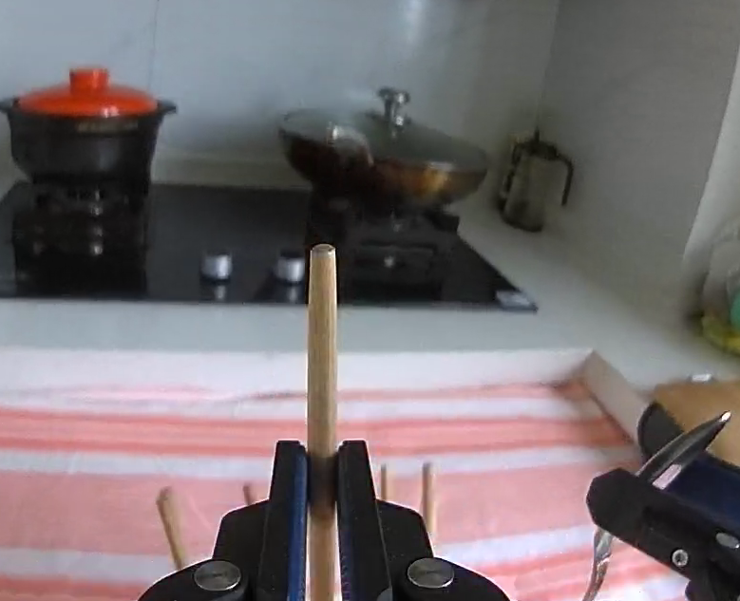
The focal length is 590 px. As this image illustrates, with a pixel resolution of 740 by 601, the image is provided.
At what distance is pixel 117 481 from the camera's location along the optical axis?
43.7 cm

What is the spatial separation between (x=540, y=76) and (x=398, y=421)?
887mm

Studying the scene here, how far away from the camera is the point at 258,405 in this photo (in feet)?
1.88

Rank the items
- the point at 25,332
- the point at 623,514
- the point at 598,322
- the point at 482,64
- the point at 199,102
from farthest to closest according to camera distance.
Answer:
the point at 482,64
the point at 199,102
the point at 598,322
the point at 25,332
the point at 623,514

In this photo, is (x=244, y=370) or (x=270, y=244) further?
(x=270, y=244)

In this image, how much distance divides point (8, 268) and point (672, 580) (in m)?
0.78

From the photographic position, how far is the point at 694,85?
0.78 meters

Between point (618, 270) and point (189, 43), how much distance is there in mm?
848

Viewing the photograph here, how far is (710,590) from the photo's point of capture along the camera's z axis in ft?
0.37

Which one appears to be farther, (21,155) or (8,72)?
(8,72)

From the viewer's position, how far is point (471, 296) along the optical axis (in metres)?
0.78

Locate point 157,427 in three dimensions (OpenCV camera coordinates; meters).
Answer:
(-0.195, 0.118, 0.508)

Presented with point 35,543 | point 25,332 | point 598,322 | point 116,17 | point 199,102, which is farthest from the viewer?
point 199,102

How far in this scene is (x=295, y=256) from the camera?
0.70 m

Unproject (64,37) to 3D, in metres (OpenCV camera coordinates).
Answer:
(-0.518, -0.461, 0.841)

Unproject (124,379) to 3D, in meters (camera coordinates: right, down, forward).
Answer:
(-0.234, 0.076, 0.525)

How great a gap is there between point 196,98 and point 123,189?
0.34m

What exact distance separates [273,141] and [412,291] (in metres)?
0.47

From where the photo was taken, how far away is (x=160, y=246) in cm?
72.9

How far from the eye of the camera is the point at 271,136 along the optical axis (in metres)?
1.05

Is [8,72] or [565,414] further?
[8,72]

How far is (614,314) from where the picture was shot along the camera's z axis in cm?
83.0

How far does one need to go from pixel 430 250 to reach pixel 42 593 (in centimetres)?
67.0
